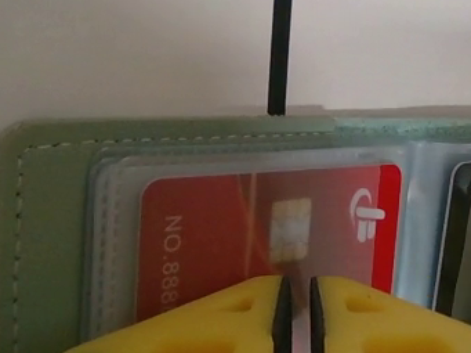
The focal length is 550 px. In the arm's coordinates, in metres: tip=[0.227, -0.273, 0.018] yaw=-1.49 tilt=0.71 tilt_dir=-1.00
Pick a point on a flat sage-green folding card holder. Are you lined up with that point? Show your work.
Flat sage-green folding card holder: pixel (39, 224)
Where the gripper would land, going straight down: (287, 292)
Gap right in the image ≈ -0.038 m
Gap up in the image ≈ 0.020 m
Image right, in the arm's axes = (cos(yaw), sin(yaw)) = (cos(-1.49), sin(-1.49)) = (0.081, -0.997)
Image up, in the arm's axes = (-sin(yaw), cos(yaw)) = (0.997, 0.081)
Move = gap right × image right + gap up × image up = -0.038 × (0.081, -0.997) + 0.020 × (0.997, 0.081) = (0.017, 0.040) m
Target = tip + move = (0.227, -0.273) + (0.017, 0.040) = (0.244, -0.233) m
Distance to move = √(0.017² + 0.040²) = 0.043 m
Lined up (within 0.02 m)? 0.043 ≥ 0.02, so no
